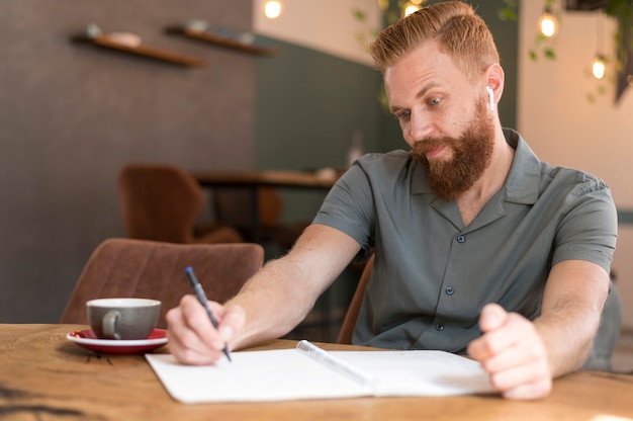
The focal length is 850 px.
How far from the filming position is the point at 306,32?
6.87 metres

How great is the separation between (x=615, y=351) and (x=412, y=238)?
4.54 m

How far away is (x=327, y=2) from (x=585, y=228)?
5943 mm

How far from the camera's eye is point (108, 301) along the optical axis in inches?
50.9

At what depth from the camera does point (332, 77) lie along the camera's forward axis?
23.6 ft

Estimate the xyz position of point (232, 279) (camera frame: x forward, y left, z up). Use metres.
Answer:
(1.90, 0.19, -0.15)

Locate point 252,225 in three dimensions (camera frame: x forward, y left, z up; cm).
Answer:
(499, 37, -9)

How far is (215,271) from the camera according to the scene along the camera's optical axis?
1.92m

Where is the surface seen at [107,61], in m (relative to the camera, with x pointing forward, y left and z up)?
(5.02, 1.23, 0.88)

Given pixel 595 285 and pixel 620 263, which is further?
pixel 620 263

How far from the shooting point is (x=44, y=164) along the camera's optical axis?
465 cm

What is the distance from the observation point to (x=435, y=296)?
1.65 meters

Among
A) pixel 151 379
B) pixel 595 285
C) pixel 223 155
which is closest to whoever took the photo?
pixel 151 379

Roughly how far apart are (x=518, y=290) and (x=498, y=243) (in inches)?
3.9

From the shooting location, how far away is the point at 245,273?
1.89 m

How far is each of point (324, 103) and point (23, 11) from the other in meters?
3.08

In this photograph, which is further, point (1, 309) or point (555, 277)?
point (1, 309)

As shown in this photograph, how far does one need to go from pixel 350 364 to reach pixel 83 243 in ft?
13.3

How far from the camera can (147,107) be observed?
5.34 metres

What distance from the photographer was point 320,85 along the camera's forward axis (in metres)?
7.04

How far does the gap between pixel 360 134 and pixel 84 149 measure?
327cm

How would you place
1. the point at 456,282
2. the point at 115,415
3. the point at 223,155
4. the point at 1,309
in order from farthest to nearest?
the point at 223,155
the point at 1,309
the point at 456,282
the point at 115,415
